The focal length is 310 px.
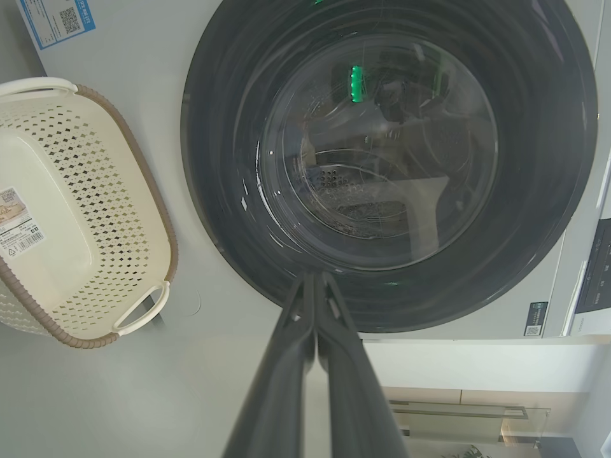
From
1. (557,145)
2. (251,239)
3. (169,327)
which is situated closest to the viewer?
(557,145)

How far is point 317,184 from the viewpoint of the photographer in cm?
44.4

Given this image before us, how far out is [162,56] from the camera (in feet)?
1.226

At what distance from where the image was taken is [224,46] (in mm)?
334

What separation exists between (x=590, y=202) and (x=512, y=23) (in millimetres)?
216

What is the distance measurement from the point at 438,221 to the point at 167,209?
390 mm

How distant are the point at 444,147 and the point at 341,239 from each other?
0.183 meters

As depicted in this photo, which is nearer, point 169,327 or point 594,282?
point 594,282

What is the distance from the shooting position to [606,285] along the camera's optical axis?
1.234 ft

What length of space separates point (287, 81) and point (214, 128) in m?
0.107

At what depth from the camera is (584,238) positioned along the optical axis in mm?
356

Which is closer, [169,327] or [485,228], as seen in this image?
[485,228]

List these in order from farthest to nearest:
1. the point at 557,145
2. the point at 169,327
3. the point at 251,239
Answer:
1. the point at 169,327
2. the point at 251,239
3. the point at 557,145

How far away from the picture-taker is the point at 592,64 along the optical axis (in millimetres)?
282

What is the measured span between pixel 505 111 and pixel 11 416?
68.3cm

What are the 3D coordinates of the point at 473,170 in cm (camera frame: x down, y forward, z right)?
(-7.2, 37.6, 20.6)

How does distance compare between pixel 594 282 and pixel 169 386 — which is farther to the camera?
pixel 169 386

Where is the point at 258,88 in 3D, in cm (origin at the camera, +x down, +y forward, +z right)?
(-17.0, 37.3, -5.6)

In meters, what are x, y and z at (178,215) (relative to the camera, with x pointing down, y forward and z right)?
(-0.019, 0.474, -0.191)

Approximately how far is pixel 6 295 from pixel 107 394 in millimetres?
313

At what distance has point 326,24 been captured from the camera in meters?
0.332

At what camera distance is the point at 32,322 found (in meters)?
0.303

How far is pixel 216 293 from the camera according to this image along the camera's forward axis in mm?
528
